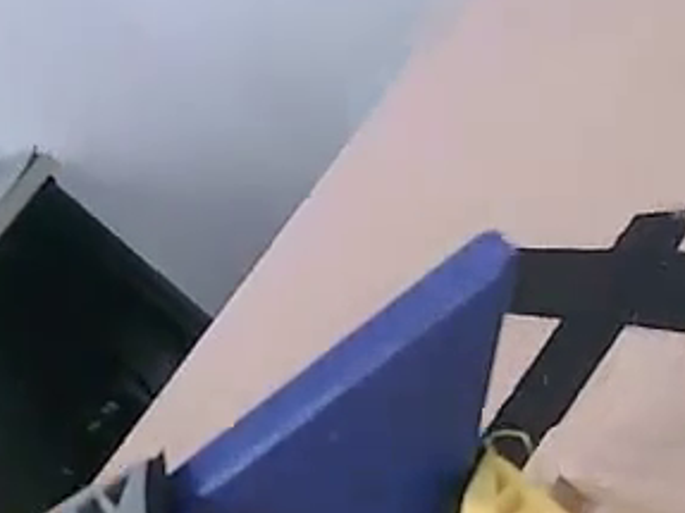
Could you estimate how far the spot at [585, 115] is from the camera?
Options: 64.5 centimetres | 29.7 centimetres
29.7 centimetres

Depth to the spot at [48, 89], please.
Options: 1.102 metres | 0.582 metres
1.102 metres

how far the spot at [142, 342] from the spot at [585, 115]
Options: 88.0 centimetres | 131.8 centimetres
88.0 centimetres

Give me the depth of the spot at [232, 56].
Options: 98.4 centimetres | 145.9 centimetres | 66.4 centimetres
98.4 centimetres

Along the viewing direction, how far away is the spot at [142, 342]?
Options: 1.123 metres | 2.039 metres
1.123 metres

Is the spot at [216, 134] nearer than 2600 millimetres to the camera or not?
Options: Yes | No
Yes

